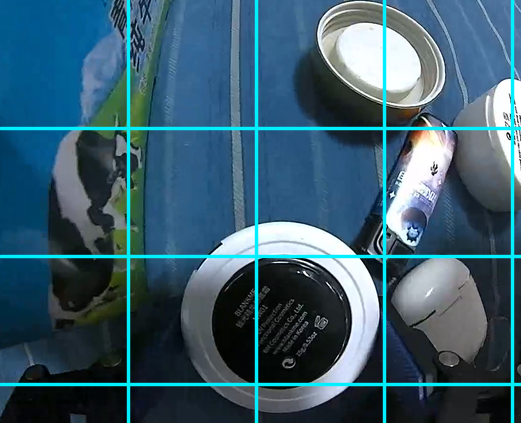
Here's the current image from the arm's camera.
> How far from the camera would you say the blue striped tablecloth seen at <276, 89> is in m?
Around 0.169 m.
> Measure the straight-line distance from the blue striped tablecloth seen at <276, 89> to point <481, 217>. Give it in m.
Around 0.162 m.
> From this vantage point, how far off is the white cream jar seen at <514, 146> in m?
Around 0.115 m.
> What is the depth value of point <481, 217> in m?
Around 0.158 m.
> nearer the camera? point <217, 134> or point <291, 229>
Point <291, 229>.
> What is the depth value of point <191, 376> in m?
Around 0.145 m.
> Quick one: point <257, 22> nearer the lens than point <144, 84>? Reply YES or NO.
NO.
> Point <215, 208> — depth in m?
Around 0.158 m.
